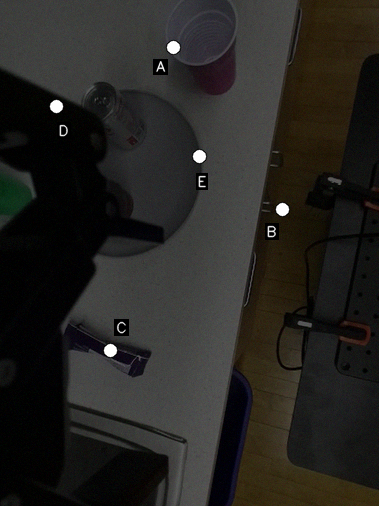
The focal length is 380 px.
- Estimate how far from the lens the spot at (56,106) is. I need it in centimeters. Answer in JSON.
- {"result_cm": 9.3}
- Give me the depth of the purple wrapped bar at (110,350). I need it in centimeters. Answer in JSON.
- {"result_cm": 58.6}
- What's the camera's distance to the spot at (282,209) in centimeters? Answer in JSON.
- {"result_cm": 141.7}
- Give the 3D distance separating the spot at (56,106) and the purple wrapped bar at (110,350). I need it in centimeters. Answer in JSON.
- {"result_cm": 53.5}
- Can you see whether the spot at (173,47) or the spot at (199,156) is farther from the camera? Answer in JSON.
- {"result": "spot at (199,156)"}
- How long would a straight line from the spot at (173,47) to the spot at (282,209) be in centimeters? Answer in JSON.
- {"result_cm": 98.2}
